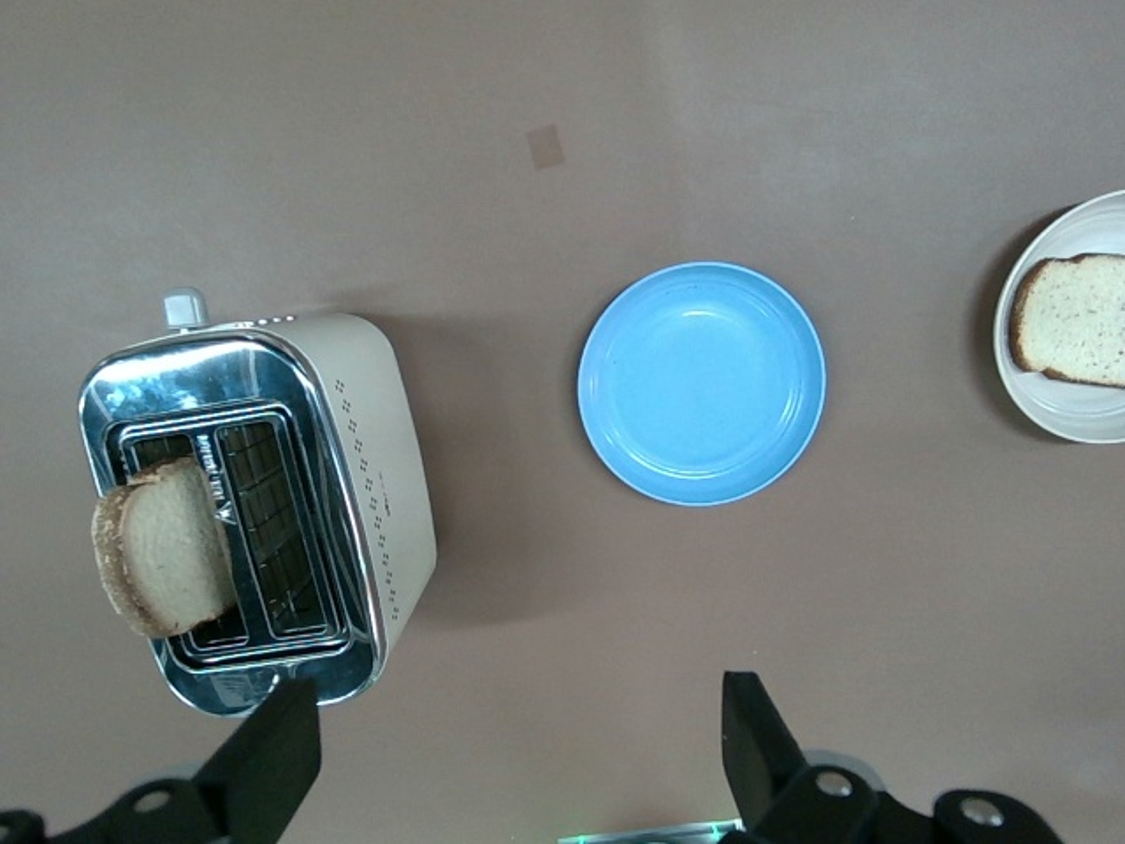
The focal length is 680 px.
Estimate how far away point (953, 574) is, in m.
0.603
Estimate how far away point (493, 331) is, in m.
0.565
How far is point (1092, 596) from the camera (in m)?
0.604
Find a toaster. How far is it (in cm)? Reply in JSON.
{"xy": [287, 405], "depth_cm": 39.5}
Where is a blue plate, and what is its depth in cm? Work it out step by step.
Pixel: (700, 370)
Opposite edges: (579, 384), (825, 384)
Span in pixels = 825 − 579 = 246 px
Actual span ≈ 19.8 cm
Depth = focal length × actual span / span in pixels = 680 × 19.8 / 246 = 54.7 cm
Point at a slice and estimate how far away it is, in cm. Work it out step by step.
Pixel: (162, 552)
Opposite edges: (135, 475), (187, 631)
Span in pixels = √((187 − 135)² + (631 − 475)²) = 164 px
Actual span ≈ 9.7 cm
Depth = focal length × actual span / span in pixels = 680 × 9.7 / 164 = 40.2 cm
